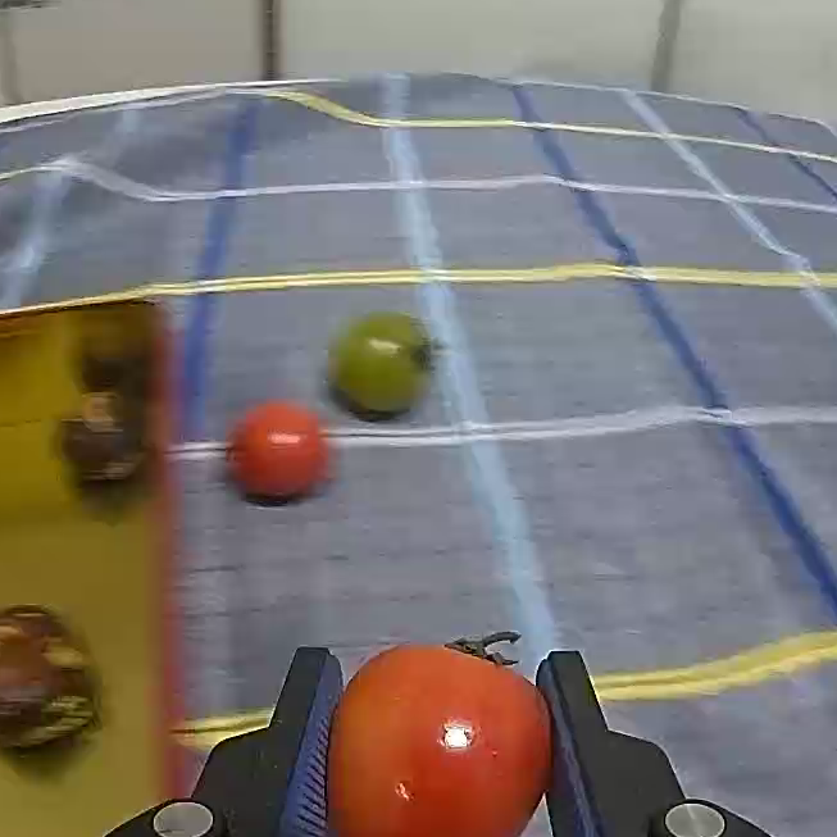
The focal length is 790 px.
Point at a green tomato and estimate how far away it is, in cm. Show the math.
Location: (383, 354)
Opposite edges: (355, 410), (403, 312)
Apparent size = sqrt((403 - 355)**2 + (410 - 312)**2) = 109 px
Actual size ~ 3.9 cm
Distance from the camera = focal length * actual size / apparent size = 790 * 3.9 / 109 = 28.3 cm
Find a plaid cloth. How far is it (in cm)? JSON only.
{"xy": [712, 331], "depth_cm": 34.3}
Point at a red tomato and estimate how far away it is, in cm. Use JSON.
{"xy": [441, 741], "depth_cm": 9.5}
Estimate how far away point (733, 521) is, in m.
0.256
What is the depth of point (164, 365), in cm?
24.2
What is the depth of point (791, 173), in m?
0.514
